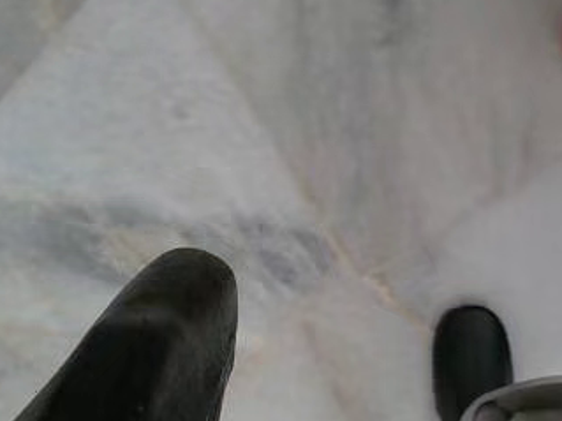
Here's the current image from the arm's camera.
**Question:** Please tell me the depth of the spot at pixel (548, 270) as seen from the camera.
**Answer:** 61.2 cm

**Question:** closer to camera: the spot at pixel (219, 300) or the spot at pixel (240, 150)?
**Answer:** the spot at pixel (219, 300)

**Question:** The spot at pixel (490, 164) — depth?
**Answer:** 62.5 cm

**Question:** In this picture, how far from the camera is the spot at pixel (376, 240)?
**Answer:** 63.4 cm

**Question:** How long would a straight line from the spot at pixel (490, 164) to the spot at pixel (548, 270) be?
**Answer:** 10.9 cm

